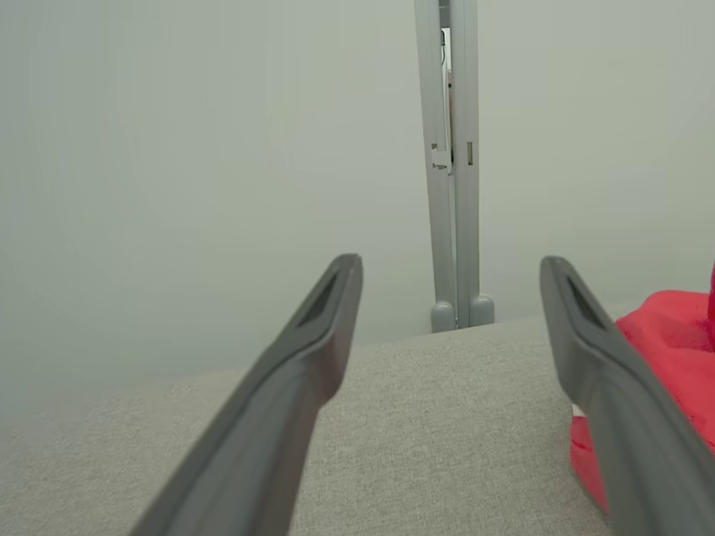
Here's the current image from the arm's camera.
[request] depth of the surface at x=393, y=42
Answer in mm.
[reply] ~566 mm
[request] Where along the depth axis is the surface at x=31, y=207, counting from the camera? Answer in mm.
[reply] ~638 mm
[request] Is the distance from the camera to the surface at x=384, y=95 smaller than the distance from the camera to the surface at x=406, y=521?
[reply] no
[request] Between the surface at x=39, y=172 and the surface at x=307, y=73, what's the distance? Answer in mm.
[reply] ~366 mm
